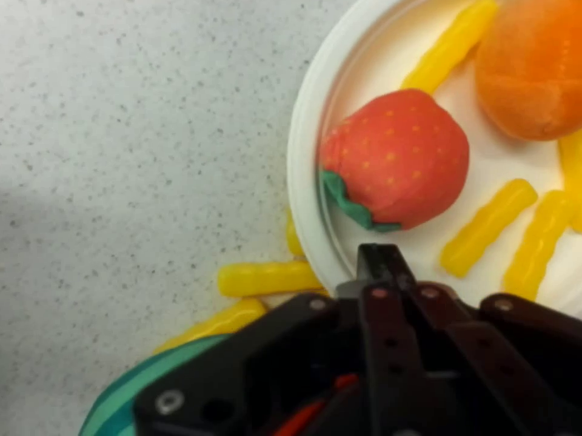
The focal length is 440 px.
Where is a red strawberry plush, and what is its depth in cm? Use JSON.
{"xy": [398, 158], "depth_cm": 15.2}
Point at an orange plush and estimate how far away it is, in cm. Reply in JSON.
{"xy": [558, 66], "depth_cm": 15.2}
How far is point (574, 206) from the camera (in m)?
0.20
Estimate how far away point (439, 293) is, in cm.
12.7
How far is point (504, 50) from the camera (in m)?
0.16
